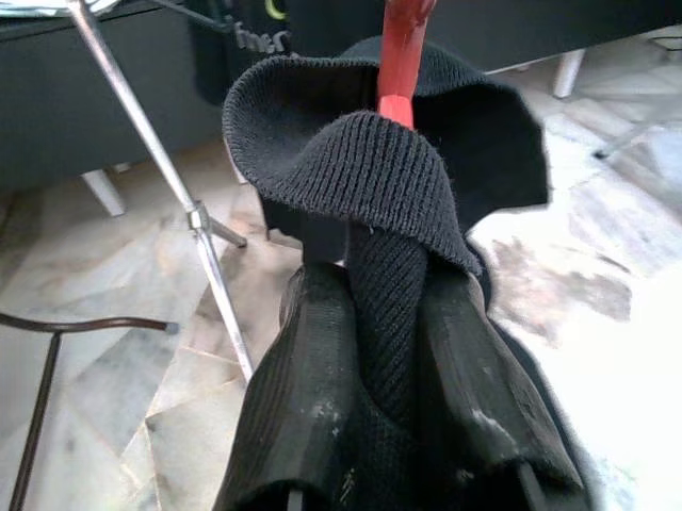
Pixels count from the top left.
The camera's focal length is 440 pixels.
What is the distance between the camera and point <542, 254>, in centimeters? Round it. Tell me briefly.

Seen from the camera, point <542, 254> lies at a depth of 102 centimeters.

What is the distance between the camera and point <203, 397>, in centimeters? Round it. Tell me briefly.

Seen from the camera, point <203, 397> lies at a depth of 87 centimeters.

What is the distance between the camera and point <27, 325>, in centimeters? Round it. Tell me briefly.

Seen from the camera, point <27, 325> lies at a depth of 83 centimeters.

What is the distance between the camera and point <525, 114>, in centimeters? Round it. Tell me briefly.

Seen from the camera, point <525, 114> lies at a depth of 13 centimeters.

What is the distance between the camera and point <120, 358>, in centimeters? Round it. Tell me briefly.

Seen from the camera, point <120, 358> lies at a depth of 95 centimeters.

What is the distance between the camera and point <384, 224>, in centimeters? Round it. Tell me briefly.

Seen from the camera, point <384, 224> lies at a depth of 7 centimeters.

What's the range from the camera to point <289, 174>, in centimeters? Round it. Tell me briefly.

Point <289, 174> appears at a camera distance of 8 centimeters.

